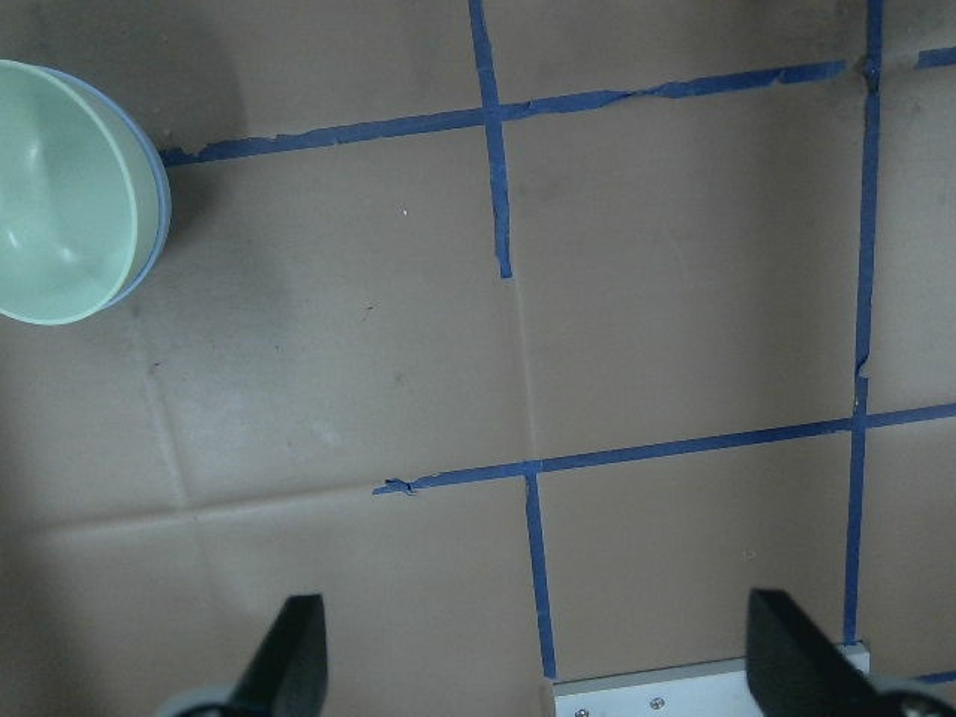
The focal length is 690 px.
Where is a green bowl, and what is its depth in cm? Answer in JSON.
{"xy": [84, 187], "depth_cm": 41.3}
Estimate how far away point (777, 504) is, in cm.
50.9
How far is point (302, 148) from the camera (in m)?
0.422
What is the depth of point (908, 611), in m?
0.544
